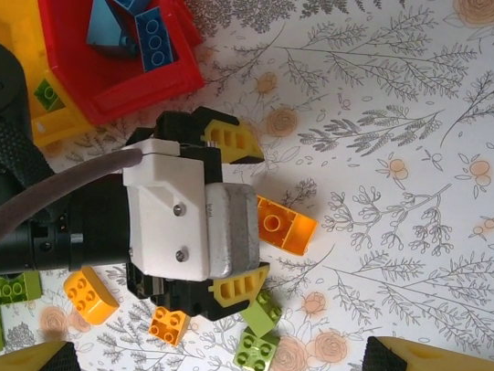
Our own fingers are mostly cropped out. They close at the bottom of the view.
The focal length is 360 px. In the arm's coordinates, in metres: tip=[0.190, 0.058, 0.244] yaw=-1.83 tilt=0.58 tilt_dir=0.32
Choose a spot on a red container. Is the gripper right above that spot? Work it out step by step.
Red container: pixel (82, 68)
Spot straight below the gripper: (309, 267)
Gap right in the picture ≈ -0.199 m
Gap up in the picture ≈ 0.193 m
Picture right, in the arm's axes = (cos(yaw), sin(yaw)) = (cos(-1.83), sin(-1.83)) = (-0.256, -0.967)
Picture up, in the arm's axes = (-sin(yaw), cos(yaw)) = (0.967, -0.256)
Move = gap right × picture right + gap up × picture up = -0.199 × (-0.256, -0.967) + 0.193 × (0.967, -0.256) = (0.238, 0.143) m
New position = tip + move = (0.190, 0.058) + (0.238, 0.143) = (0.428, 0.201) m
Distance to move = √(0.238² + 0.143²) = 0.278 m
Lined up (within 0.02 m)? 0.278 ≥ 0.02, so no
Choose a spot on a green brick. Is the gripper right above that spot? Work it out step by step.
Green brick: pixel (255, 352)
Spot straight below the gripper: (309, 267)
Gap right in the picture ≈ -0.046 m
Gap up in the picture ≈ -0.071 m
Picture right, in the arm's axes = (cos(yaw), sin(yaw)) = (cos(-1.83), sin(-1.83)) = (-0.256, -0.967)
Picture up, in the arm's axes = (-sin(yaw), cos(yaw)) = (0.967, -0.256)
Move = gap right × picture right + gap up × picture up = -0.046 × (-0.256, -0.967) + (-0.071) × (0.967, -0.256) = (-0.057, 0.063) m
New position = tip + move = (0.190, 0.058) + (-0.057, 0.063) = (0.133, 0.121) m
Distance to move = √((-0.057)² + 0.063²) = 0.085 m
Lined up (within 0.02 m)? 0.085 ≥ 0.02, so no
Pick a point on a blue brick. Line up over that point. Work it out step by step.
Blue brick: pixel (153, 36)
Spot straight below the gripper: (309, 267)
Gap right in the picture ≈ -0.133 m
Gap up in the picture ≈ 0.220 m
Picture right, in the arm's axes = (cos(yaw), sin(yaw)) = (cos(-1.83), sin(-1.83)) = (-0.256, -0.967)
Picture up, in the arm's axes = (-sin(yaw), cos(yaw)) = (0.967, -0.256)
Move = gap right × picture right + gap up × picture up = -0.133 × (-0.256, -0.967) + 0.220 × (0.967, -0.256) = (0.247, 0.072) m
New position = tip + move = (0.190, 0.058) + (0.247, 0.072) = (0.437, 0.130) m
Distance to move = √(0.247² + 0.072²) = 0.257 m
Lined up before the move (within 0.02 m)? 0.257 ≥ 0.02, so no
